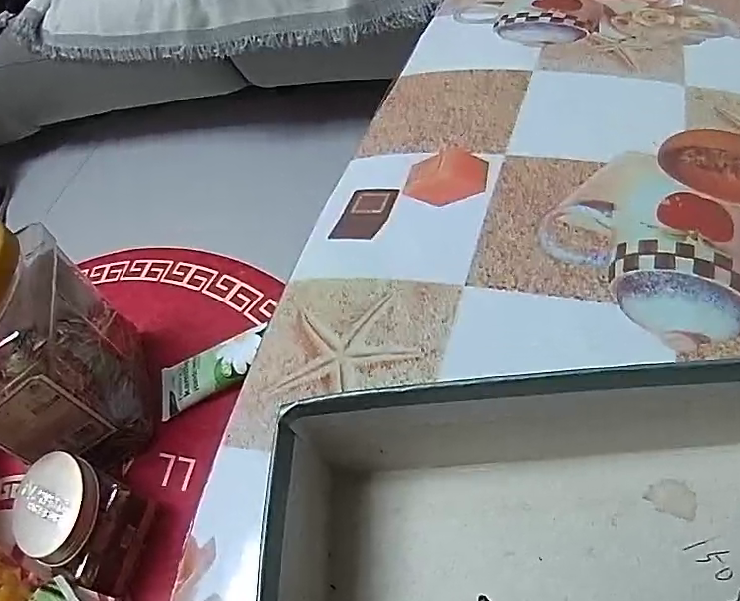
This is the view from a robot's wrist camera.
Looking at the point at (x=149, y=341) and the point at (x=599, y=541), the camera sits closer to the point at (x=599, y=541).
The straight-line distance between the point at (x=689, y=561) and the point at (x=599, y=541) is 0.9 in.
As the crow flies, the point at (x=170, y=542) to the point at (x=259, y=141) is 39.9 in.
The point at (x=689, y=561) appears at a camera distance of 4.7 in.
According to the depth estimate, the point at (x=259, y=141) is 49.6 in from the camera.
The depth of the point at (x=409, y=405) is 5.3 in.
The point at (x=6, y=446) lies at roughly 14.6 in from the camera.
